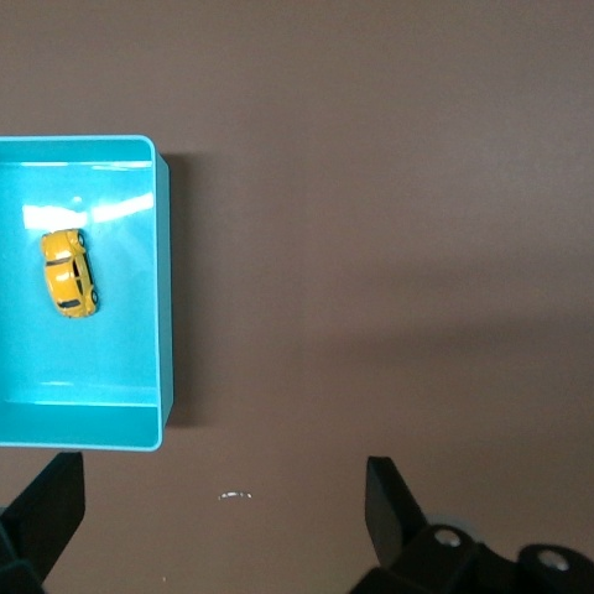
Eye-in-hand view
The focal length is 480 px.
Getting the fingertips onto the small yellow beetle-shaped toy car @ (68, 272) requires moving 20.5 centimetres to the left, 6.2 centimetres up and 39.0 centimetres forward.
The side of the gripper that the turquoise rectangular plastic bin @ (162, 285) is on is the left.
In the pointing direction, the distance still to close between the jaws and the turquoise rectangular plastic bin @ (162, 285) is 36.8 centimetres.
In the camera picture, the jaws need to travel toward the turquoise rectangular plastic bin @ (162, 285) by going up.
